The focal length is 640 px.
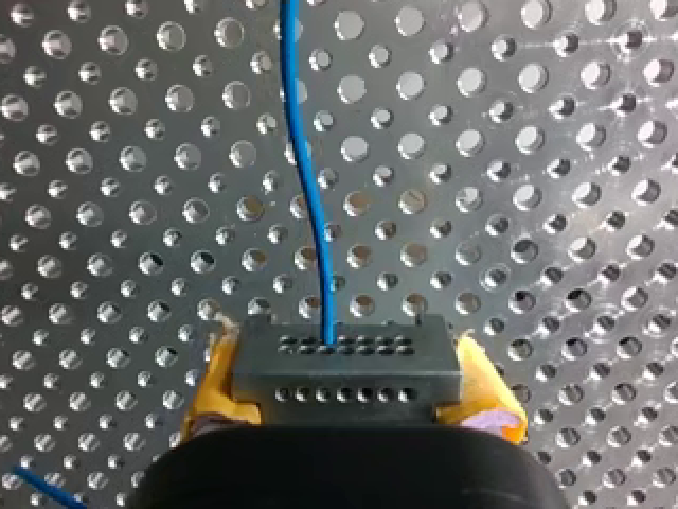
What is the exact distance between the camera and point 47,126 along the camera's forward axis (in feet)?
0.752

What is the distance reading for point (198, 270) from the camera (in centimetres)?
24.5

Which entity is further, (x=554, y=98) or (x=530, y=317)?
(x=530, y=317)

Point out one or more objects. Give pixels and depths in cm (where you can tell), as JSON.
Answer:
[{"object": "blue cable", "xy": [312, 213]}, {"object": "dark connector", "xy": [346, 367], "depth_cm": 11.4}]

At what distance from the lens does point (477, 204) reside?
231mm

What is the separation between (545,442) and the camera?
0.259 metres

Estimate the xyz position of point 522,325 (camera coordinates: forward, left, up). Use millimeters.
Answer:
(243, -70, -27)

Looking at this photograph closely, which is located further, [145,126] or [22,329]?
[22,329]

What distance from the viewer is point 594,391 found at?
0.250m

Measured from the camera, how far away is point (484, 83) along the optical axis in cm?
21.6

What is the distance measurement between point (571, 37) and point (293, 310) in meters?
0.136

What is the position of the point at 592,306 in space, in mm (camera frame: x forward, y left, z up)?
(239, -95, -19)

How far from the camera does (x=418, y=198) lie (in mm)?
231

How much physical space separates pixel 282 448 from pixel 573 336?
0.191 metres

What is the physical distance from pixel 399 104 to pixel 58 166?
4.93 inches

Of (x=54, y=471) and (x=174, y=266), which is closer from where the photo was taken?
(x=174, y=266)

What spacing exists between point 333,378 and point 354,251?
132 millimetres

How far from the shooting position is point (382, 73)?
0.217 m
